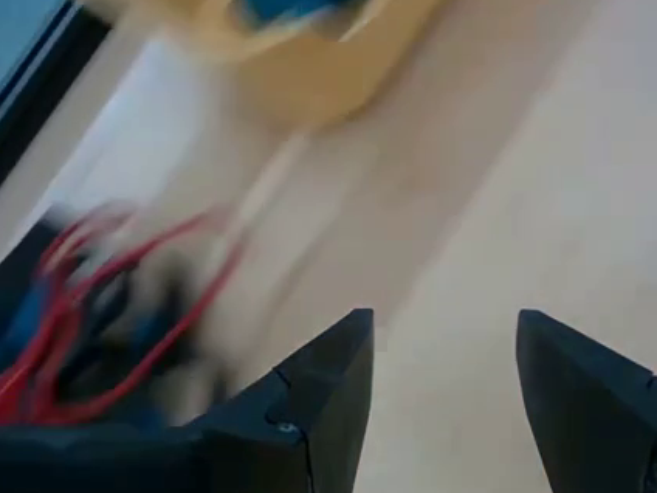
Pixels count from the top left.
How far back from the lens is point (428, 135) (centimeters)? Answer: Approximately 21.4 centimeters.
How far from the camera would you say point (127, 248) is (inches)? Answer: Approximately 10.1 inches.
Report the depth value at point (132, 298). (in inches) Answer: Approximately 9.5 inches.
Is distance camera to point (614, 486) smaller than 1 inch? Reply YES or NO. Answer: NO.
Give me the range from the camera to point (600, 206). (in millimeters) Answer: Approximately 180 millimeters.
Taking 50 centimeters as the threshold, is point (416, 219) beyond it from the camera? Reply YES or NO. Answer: NO.
